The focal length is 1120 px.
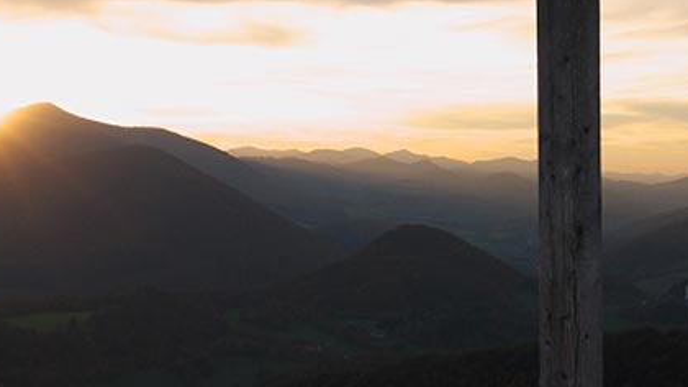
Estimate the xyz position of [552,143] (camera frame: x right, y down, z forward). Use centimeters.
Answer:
(101, -25, 550)

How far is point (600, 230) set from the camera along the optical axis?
18.4ft

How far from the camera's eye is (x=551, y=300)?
553cm

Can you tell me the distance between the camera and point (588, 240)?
5.42m

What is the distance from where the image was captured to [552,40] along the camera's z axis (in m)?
5.53

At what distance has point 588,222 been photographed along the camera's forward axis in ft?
17.9

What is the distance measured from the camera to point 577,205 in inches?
214

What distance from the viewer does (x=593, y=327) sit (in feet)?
18.2

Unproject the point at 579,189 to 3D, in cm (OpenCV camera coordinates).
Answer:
(111, -3, 540)

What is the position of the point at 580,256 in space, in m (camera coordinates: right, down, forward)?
(1.11, 0.29, 5.41)

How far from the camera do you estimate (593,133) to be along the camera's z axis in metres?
5.47

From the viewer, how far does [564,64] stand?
5483 mm
